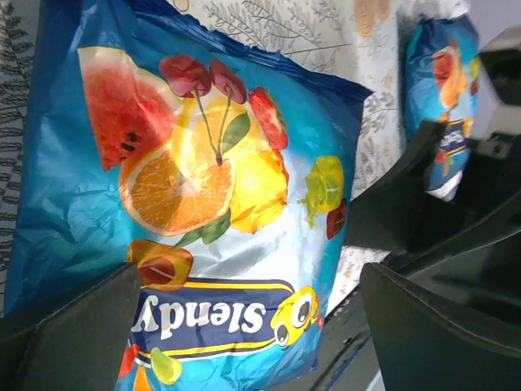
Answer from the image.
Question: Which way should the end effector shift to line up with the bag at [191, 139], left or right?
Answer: Left

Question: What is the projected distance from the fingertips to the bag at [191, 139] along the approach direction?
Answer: Around 27 millimetres

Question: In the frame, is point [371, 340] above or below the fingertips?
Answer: Below

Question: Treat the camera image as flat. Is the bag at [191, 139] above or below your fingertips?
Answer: Above

